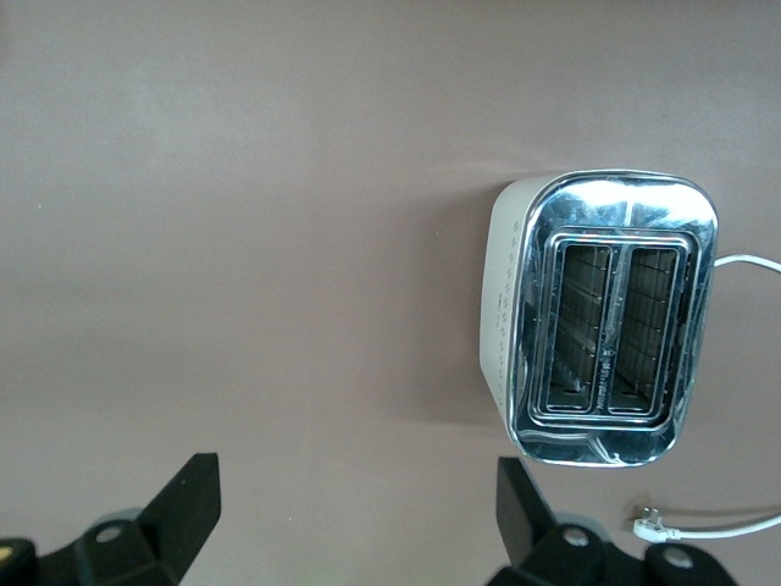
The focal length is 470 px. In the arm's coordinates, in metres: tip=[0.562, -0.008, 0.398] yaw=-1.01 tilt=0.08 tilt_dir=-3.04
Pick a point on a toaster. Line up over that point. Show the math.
Toaster: at (601, 256)
Spot straight below the gripper: (393, 281)
Offset right in the picture: about 0.175 m
Offset up in the picture: about 0.045 m
Picture right, in the arm's axes = (cos(yaw), sin(yaw)) = (cos(-1.01), sin(-1.01)) = (0.532, -0.847)
Picture up, in the arm's axes = (-sin(yaw), cos(yaw)) = (0.847, 0.532)
Move = offset right * picture right + offset up * picture up = 0.175 * (0.532, -0.847) + 0.045 * (0.847, 0.532) = (0.131, -0.124) m
Goal = tip + move = (0.562, -0.008) + (0.131, -0.124) = (0.693, -0.132) m
Length of the move = sqrt(0.131^2 + (-0.124)^2) = 0.180 m
Lined up before moving (within 0.02 m)? 0.180 >= 0.02, so no
